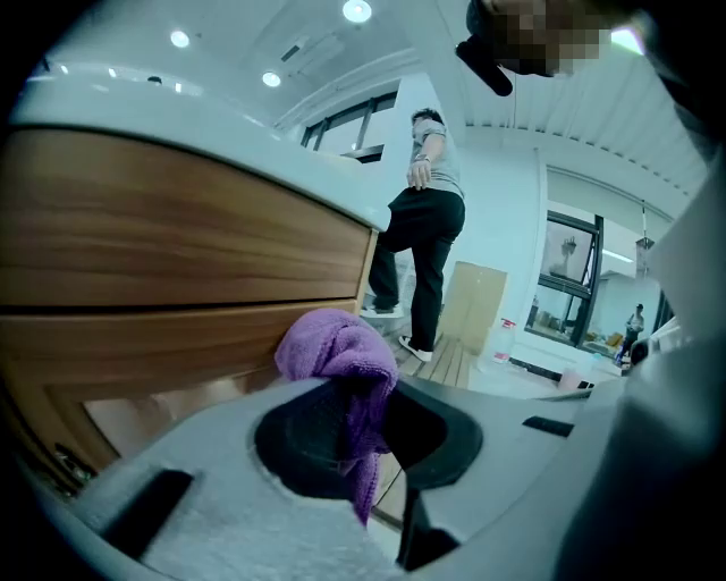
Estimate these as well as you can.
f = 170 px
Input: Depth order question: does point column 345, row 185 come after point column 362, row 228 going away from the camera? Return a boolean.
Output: false
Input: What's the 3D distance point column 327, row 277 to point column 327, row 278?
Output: 0.1 centimetres
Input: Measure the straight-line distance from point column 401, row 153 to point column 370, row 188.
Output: 308.9 centimetres
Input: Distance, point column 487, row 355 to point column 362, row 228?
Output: 180.1 centimetres
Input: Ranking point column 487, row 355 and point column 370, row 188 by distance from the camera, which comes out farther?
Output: point column 487, row 355
